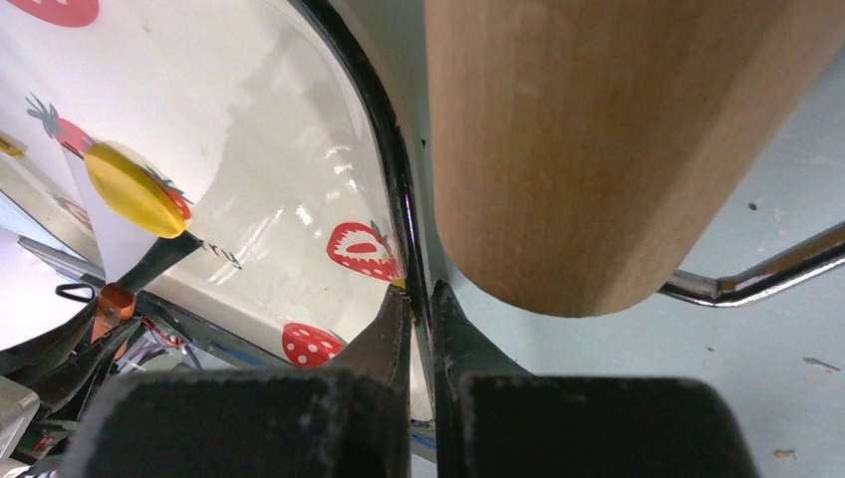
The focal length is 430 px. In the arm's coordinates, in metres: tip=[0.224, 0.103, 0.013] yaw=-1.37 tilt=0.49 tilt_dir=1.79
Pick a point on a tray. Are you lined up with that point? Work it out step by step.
Tray: at (269, 130)
Spot straight below the gripper: (429, 281)
Gap right in the picture ≈ -0.054 m
Gap up in the picture ≈ 0.047 m
Picture right, in the arm's axes = (cos(yaw), sin(yaw)) = (cos(-1.37), sin(-1.37)) = (0.199, -0.980)
Picture up, in the arm's axes = (-sin(yaw), cos(yaw)) = (0.980, 0.199)
Move = gap right · picture right + gap up · picture up = -0.054 · (0.199, -0.980) + 0.047 · (0.980, 0.199) = (0.035, 0.062) m
New position = tip + move = (0.224, 0.103) + (0.035, 0.062) = (0.259, 0.165) m
Length of the move = √(0.035² + 0.062²) = 0.071 m
Lined up (within 0.02 m)? 0.071 ≥ 0.02, so no
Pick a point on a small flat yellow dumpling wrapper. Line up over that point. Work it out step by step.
Small flat yellow dumpling wrapper: at (130, 190)
Spot straight below the gripper: (429, 281)
Gap right in the picture ≈ -0.152 m
Gap up in the picture ≈ -0.015 m (as if seen from straight overhead; perspective puts the point's pixel above the landing spot)
Picture right, in the arm's axes = (cos(yaw), sin(yaw)) = (cos(-1.37), sin(-1.37)) = (0.199, -0.980)
Picture up, in the arm's axes = (-sin(yaw), cos(yaw)) = (0.980, 0.199)
Move = gap right · picture right + gap up · picture up = -0.152 · (0.199, -0.980) + (-0.015) · (0.980, 0.199) = (-0.045, 0.146) m
New position = tip + move = (0.224, 0.103) + (-0.045, 0.146) = (0.179, 0.249) m
Length of the move = √((-0.045)² + 0.146²) = 0.153 m
Lined up to begin with (within 0.02 m)? 0.153 ≥ 0.02, so no
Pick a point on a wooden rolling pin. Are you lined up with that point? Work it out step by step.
Wooden rolling pin: at (598, 149)
Spot straight below the gripper: (429, 281)
Gap right in the picture ≈ 0.038 m
Gap up in the picture ≈ 0.101 m
Picture right, in the arm's axes = (cos(yaw), sin(yaw)) = (cos(-1.37), sin(-1.37)) = (0.199, -0.980)
Picture up, in the arm's axes = (-sin(yaw), cos(yaw)) = (0.980, 0.199)
Move = gap right · picture right + gap up · picture up = 0.038 · (0.199, -0.980) + 0.101 · (0.980, 0.199) = (0.107, -0.017) m
New position = tip + move = (0.224, 0.103) + (0.107, -0.017) = (0.331, 0.086) m
Length of the move = √(0.107² + (-0.017)²) = 0.108 m
Lined up (within 0.02 m)? 0.108 ≥ 0.02, so no
